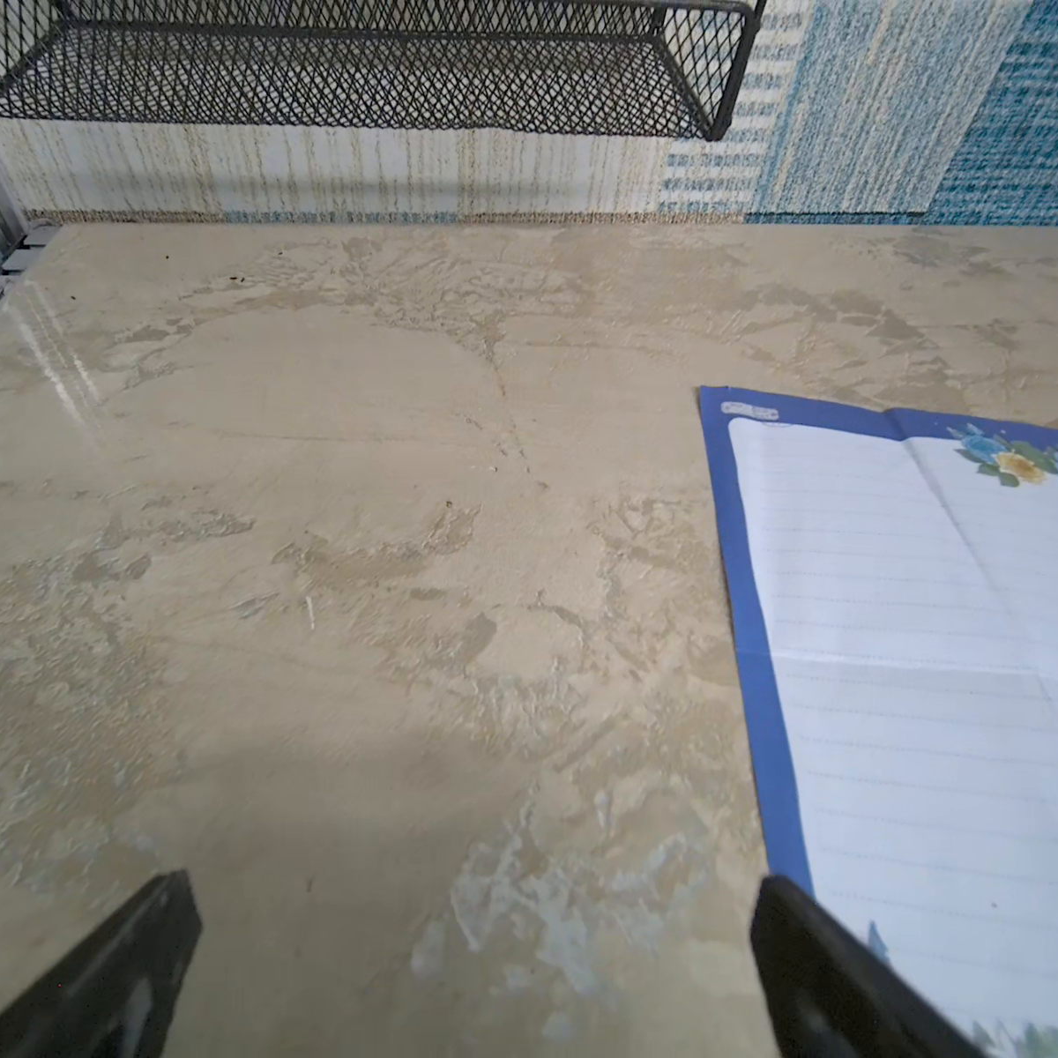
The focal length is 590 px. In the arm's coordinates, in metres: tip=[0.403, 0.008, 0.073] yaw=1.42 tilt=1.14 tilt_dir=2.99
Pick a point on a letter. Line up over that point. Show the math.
Letter: pixel (987, 687)
Where the gripper would land: (463, 909)
Offset right in the image ≈ 0.164 m
Offset up in the image ≈ 0.054 m
Image right, in the arm's axes = (cos(yaw), sin(yaw)) = (cos(1.42), sin(1.42)) = (0.150, 0.989)
Image up, in the arm's axes = (-sin(yaw), cos(yaw)) = (-0.989, 0.150)
Move = offset right * image right + offset up * image up = 0.164 * (0.150, 0.989) + 0.054 * (-0.989, 0.150) = (-0.029, 0.170) m
Goal = tip + move = (0.403, 0.008) + (-0.029, 0.170) = (0.374, 0.178) m
Length of the move = sqrt((-0.029)^2 + 0.170^2) = 0.172 m
Lined up before moving (within 0.02 m)? 0.172 >= 0.02, so no
